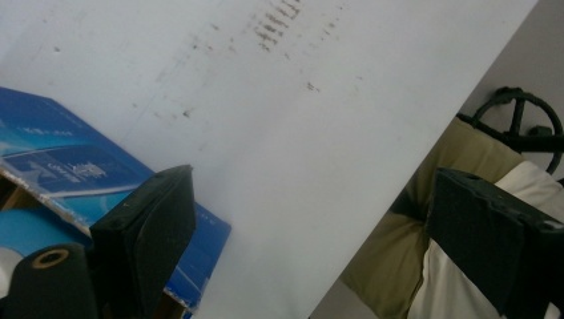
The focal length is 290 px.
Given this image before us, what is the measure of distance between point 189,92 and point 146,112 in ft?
0.17

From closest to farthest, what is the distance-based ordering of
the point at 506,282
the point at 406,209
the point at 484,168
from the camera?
the point at 506,282 < the point at 484,168 < the point at 406,209

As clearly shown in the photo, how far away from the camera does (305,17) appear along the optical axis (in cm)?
32.9

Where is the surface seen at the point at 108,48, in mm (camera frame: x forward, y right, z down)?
(318, -193, -124)

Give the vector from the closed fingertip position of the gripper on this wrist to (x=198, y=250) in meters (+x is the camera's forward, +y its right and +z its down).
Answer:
(0.120, -0.077, 0.066)

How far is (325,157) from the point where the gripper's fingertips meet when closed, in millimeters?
230

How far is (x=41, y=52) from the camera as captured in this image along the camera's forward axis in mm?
314

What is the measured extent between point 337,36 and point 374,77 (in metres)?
0.07

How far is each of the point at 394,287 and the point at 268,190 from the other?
0.953 feet

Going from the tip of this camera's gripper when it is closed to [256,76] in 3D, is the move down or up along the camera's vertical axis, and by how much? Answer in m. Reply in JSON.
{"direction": "up", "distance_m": 0.103}

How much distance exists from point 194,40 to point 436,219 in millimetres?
314

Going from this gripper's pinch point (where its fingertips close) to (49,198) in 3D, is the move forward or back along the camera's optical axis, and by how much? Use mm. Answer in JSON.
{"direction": "forward", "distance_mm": 49}

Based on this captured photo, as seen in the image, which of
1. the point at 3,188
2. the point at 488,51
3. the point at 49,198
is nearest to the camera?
the point at 49,198

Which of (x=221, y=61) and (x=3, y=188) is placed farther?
(x=221, y=61)

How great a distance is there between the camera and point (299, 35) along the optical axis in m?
0.33

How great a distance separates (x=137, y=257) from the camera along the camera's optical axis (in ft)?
0.21

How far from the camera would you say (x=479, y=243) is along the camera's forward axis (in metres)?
0.07

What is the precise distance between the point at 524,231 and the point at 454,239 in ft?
0.08

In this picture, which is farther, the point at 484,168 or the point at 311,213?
the point at 484,168

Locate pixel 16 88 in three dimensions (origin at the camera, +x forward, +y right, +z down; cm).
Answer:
(31.4, -29.1, -7.8)

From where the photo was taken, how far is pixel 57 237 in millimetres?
168

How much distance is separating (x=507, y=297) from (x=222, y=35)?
333 mm

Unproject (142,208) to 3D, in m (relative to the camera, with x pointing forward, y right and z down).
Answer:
(0.070, -0.034, 0.012)

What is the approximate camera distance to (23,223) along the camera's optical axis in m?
0.17

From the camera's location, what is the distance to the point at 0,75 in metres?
0.31

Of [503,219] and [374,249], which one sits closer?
[503,219]

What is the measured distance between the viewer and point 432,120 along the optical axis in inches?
13.64
